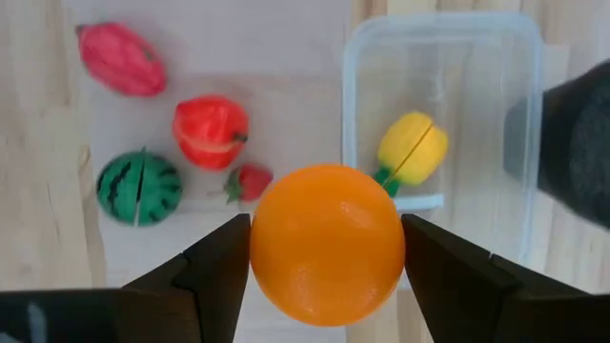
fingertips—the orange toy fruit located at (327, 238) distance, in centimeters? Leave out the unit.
2.2
